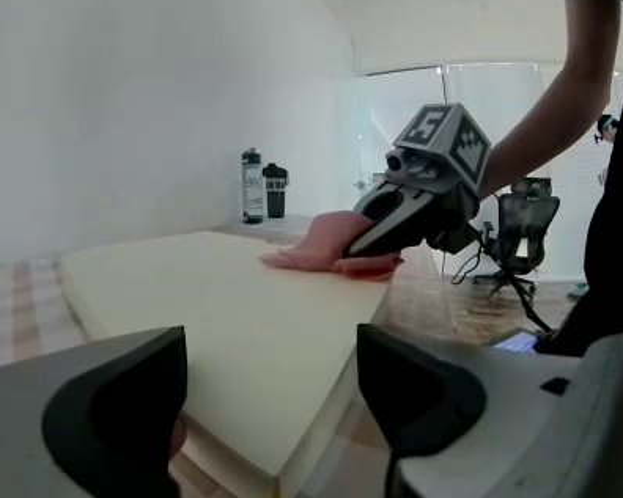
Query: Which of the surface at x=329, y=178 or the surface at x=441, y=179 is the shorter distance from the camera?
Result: The surface at x=441, y=179.
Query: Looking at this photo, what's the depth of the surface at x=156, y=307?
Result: Approximately 12 cm.
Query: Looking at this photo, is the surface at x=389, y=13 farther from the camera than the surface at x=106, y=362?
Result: Yes.
